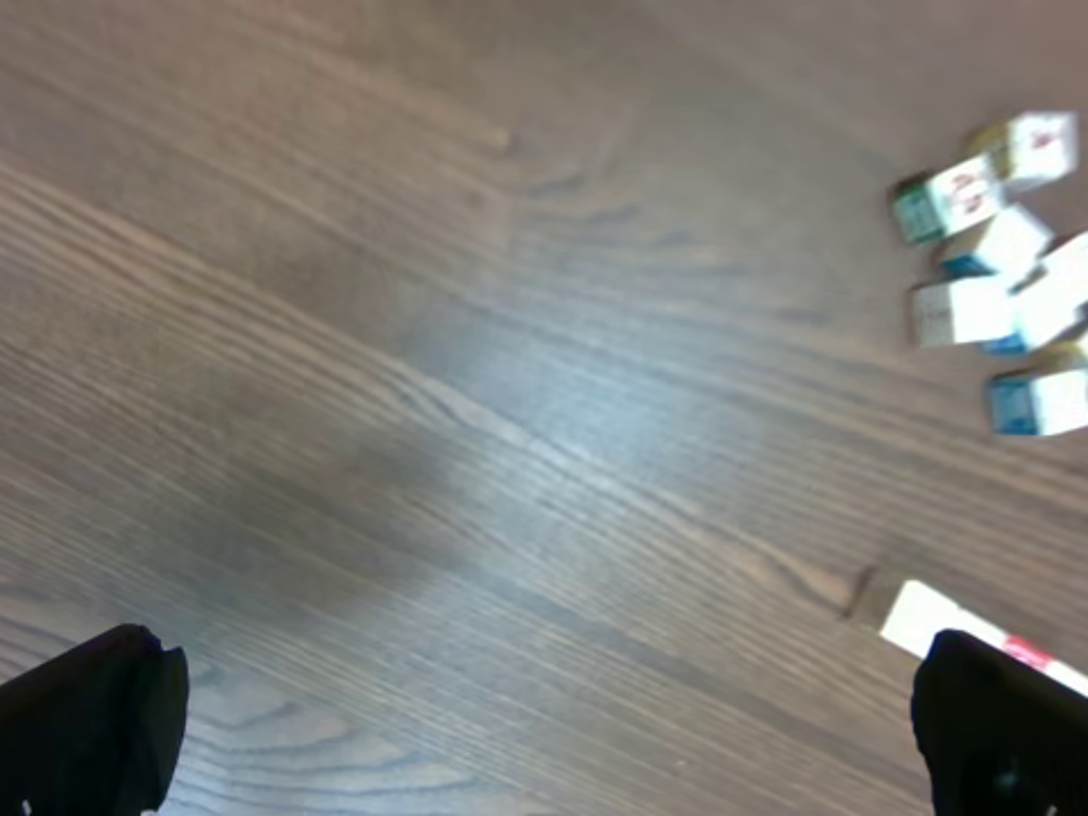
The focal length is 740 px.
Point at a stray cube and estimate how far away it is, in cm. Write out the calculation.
Pixel: (953, 200)
Edges: (938, 176), (960, 231)
Apparent size = √((960 − 938)² + (231 − 176)²) = 59 px
Actual size ≈ 2.9 cm
Distance from the camera = focal length × actual size ÷ apparent size = 740 × 2.9 ÷ 59 = 36.4 cm
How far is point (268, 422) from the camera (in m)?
0.332
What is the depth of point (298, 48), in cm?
33.6
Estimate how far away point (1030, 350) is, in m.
0.397
